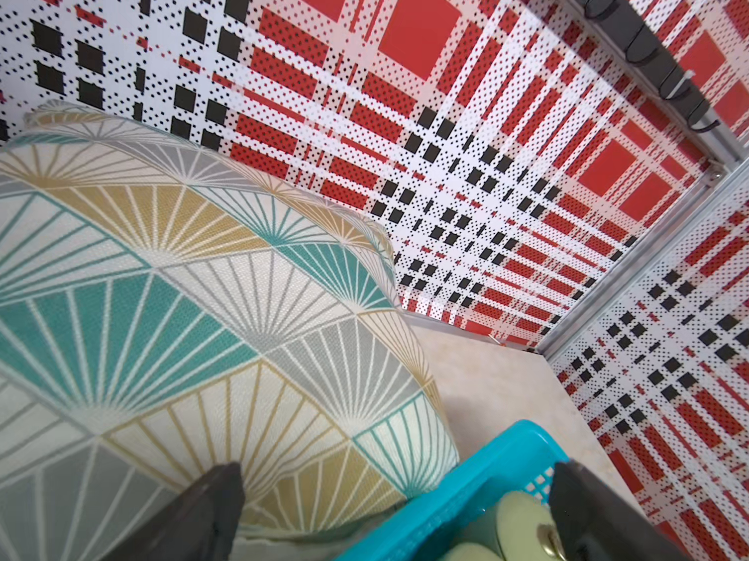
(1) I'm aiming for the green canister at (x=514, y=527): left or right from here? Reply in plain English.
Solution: Relative to the end effector, the green canister at (x=514, y=527) falls on the right.
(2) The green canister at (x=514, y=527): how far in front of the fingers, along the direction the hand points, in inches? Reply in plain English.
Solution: The approach-axis offset between the TCP and the green canister at (x=514, y=527) is 3.9 in.
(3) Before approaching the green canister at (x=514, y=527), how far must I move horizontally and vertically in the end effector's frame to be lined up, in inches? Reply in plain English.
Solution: The sideways and vertical offset from the gripper's axis to the green canister at (x=514, y=527) is 3.8 in right and 7.6 in down.
